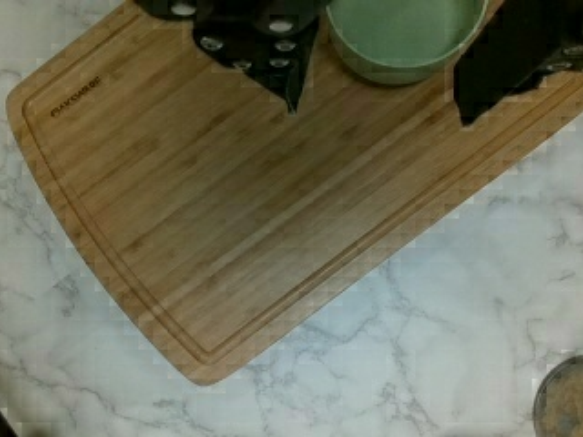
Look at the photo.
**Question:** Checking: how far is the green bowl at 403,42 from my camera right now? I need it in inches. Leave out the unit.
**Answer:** 17.2

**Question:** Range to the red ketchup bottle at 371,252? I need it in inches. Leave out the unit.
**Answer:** Red ketchup bottle not found.

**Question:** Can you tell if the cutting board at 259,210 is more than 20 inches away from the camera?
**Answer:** No.

